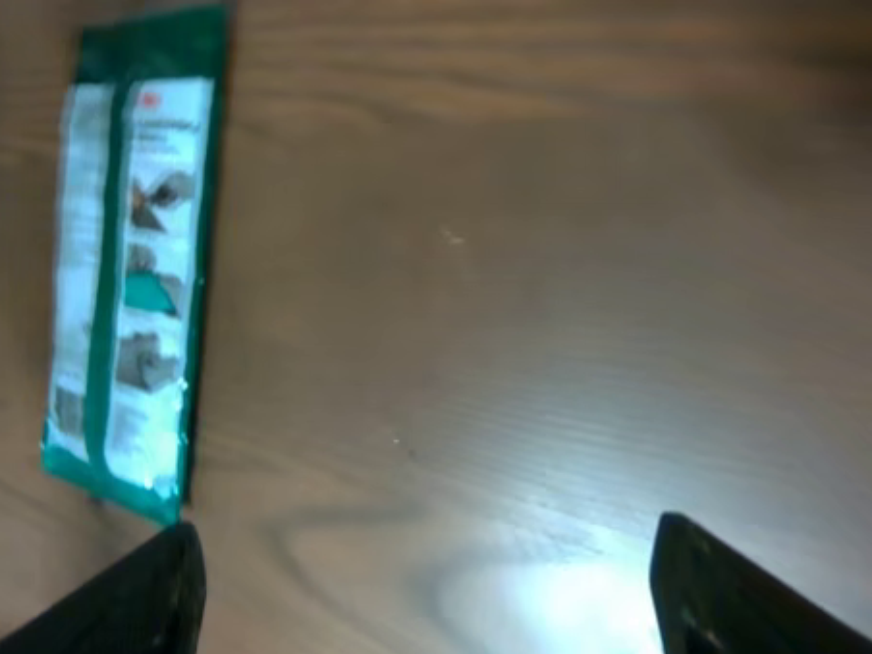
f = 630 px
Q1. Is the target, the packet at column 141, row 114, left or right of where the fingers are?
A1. Left

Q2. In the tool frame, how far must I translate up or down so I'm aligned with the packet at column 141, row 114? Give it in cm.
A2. Up by 4.2 cm

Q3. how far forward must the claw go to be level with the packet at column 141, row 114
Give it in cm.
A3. About 31.7 cm

